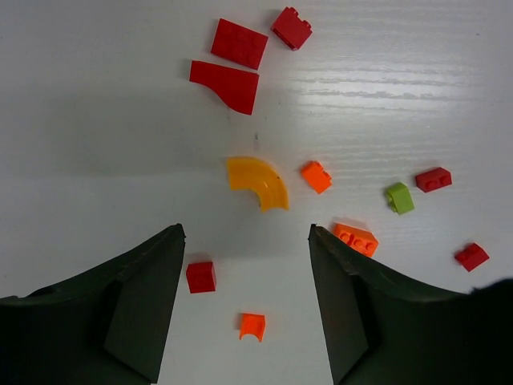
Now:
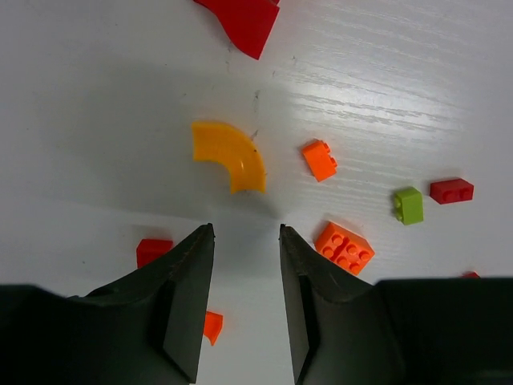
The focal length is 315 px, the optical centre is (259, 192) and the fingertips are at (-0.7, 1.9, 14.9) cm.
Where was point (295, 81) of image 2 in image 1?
[284, 120]
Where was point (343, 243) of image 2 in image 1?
[350, 239]
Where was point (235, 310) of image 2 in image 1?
[276, 310]
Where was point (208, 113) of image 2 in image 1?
[226, 155]
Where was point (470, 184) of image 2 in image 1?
[448, 172]
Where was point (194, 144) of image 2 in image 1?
[229, 179]
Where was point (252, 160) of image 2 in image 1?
[275, 184]
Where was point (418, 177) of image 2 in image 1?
[403, 173]
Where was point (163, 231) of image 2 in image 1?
[205, 255]
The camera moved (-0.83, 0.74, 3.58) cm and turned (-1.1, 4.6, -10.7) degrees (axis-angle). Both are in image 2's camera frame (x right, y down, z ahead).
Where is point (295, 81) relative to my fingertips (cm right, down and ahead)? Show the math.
Same point in image 1: (284, 120)
Lens distortion: small
Corrected for the turn = (284, 120) rotated by (1.1, -4.6, 10.7) degrees = (272, 118)
Shift in y = 118 − 81 = 37 px
Pixels from centre = 118 − 192 = -74 px
Depth = (focal length × move down − pixels from centre × move ahead) ÷ shift = (315 × 0.74 − (-74) × 3.58) ÷ 37 = (233.1 − (-264.92)) ÷ 37 = 498.02 ÷ 37 = 13.5 cm
Right of the camera = (x − centre x) × depth ÷ focal length = (295 − 259) × 13.5 ÷ 315 = 1.5 cm
Down from the camera = (y − centre y) × depth ÷ focal length = (81 − 192) × 13.5 ÷ 315 = -4.8 cm
From the fingertips = (right, down, depth) − fingertips = (1.5, -4.8, 13.5) − (-0.7, 1.9, 14.9) = (2.2, -6.7, -1.4) cm
Between the fingers? no
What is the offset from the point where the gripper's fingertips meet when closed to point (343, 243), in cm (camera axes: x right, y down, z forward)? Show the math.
Same point in image 1: (350, 239)
Lens distortion: small
Corrected for the turn = (350, 239) rotated by (1.1, -4.6, 10.7) degrees = (314, 245)
Shift in x = 314 − 343 = -29 px
Pixels from centre = 314 − 259 = 55 px
Depth = (focal length × move right − pixels from centre × move ahead) ÷ shift = (315 × (-0.83) − 55 × 3.58) ÷ (-29) = (-261.45 − 196.9) ÷ (-29) = -458.35 ÷ (-29) = 15.8 cm
Right of the camera = (x − centre x) × depth ÷ focal length = (343 − 259) × 15.8 ÷ 315 = 4.2 cm
Down from the camera = (y − centre y) × depth ÷ focal length = (243 − 192) × 15.8 ÷ 315 = 2.6 cm
From the fingertips = (right, down, depth) − fingertips = (4.2, 2.6, 15.8) − (-0.7, 1.9, 14.9) = (4.9, 0.7, 0.9) cm
Between the fingers? maybe
